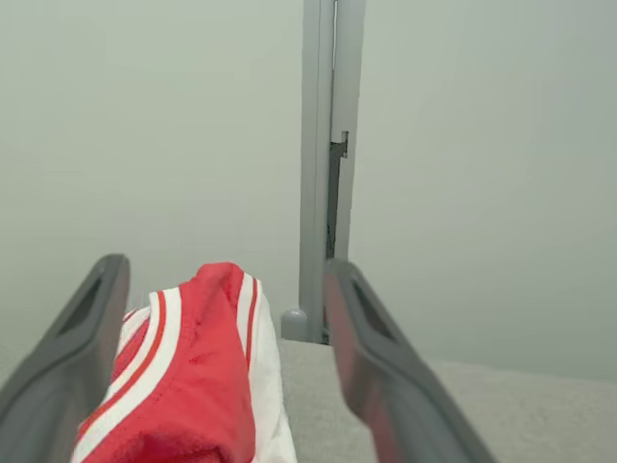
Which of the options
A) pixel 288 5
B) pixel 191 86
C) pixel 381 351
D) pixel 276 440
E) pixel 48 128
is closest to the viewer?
pixel 381 351

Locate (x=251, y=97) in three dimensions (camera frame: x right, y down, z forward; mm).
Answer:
(-74, -171, 625)

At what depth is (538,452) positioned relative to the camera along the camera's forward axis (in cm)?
31.8

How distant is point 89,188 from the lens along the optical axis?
0.705 m

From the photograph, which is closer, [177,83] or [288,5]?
[288,5]

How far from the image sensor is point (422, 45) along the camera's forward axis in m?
0.580

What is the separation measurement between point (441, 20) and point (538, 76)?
121 mm

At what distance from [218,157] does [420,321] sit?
35.6 cm

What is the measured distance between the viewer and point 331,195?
26.43 inches

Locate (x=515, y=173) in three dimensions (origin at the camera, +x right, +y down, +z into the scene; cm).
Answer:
(23.7, -6.7, 61.5)

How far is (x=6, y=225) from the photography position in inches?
29.62

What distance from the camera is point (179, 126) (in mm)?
651

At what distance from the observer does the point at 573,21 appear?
1.811 ft

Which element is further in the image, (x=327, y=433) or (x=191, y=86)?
(x=191, y=86)

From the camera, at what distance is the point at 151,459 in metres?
0.175

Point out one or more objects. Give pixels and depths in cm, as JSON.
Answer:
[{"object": "garment", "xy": [175, 450], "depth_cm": 18.0}]

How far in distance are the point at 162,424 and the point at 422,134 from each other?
51.1cm

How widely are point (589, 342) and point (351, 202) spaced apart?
35.0 cm
